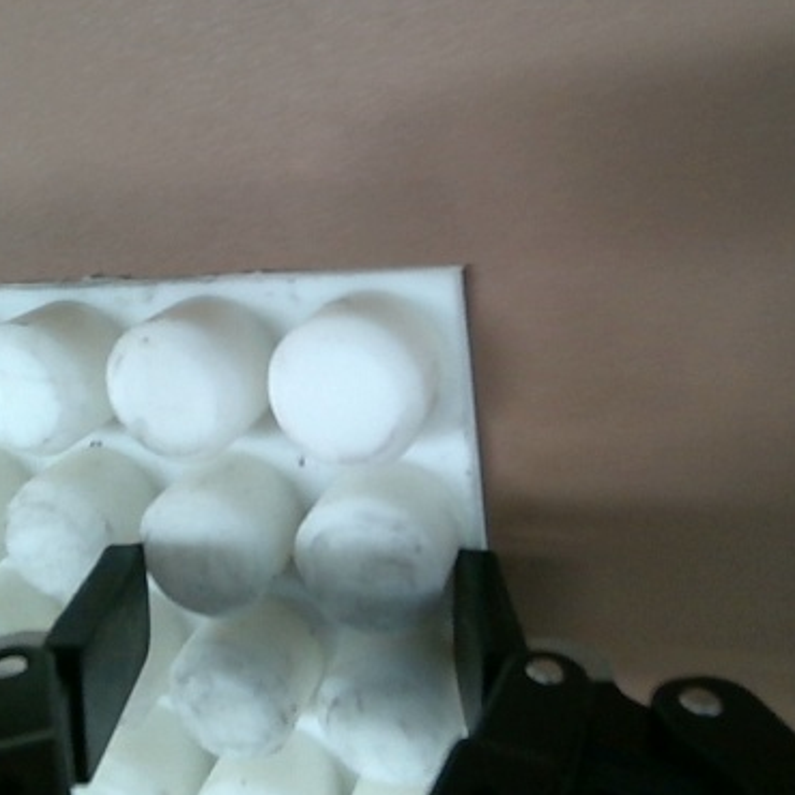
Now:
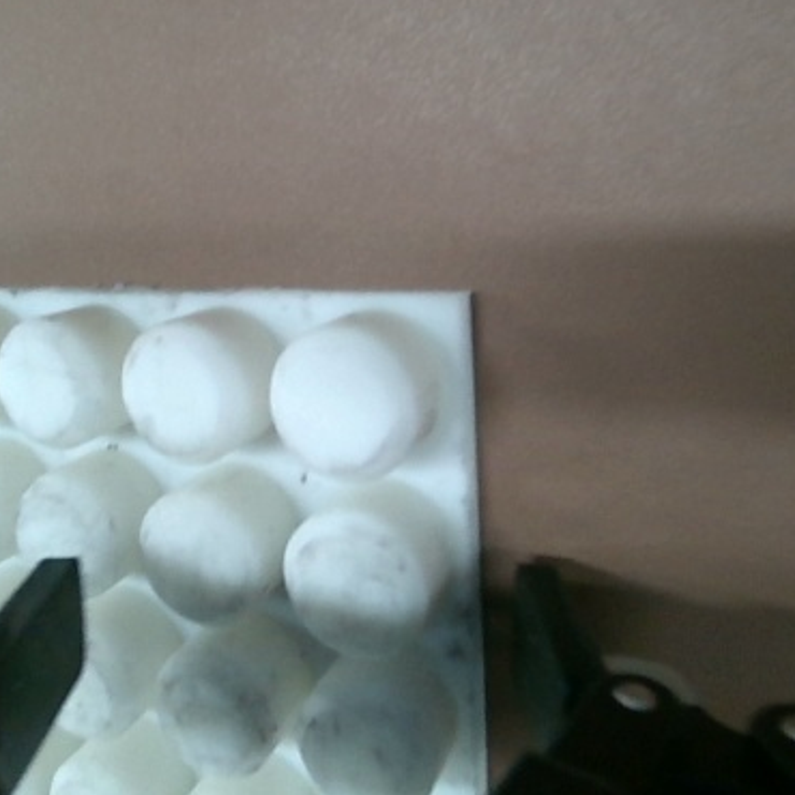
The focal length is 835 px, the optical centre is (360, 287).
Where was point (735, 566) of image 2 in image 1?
out of view
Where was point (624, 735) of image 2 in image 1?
on the gripper
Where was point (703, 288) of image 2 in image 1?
out of view
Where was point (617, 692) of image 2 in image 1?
on the gripper
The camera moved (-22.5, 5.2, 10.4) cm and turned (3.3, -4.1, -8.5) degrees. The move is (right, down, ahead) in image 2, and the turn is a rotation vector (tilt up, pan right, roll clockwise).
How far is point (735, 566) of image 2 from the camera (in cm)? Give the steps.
In image 1: out of view, so can't triangulate
Depth ≈ 13.6 cm
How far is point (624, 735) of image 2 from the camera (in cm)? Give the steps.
In image 1: it moves with the camera, so can't triangulate
Depth ≈ 10.0 cm
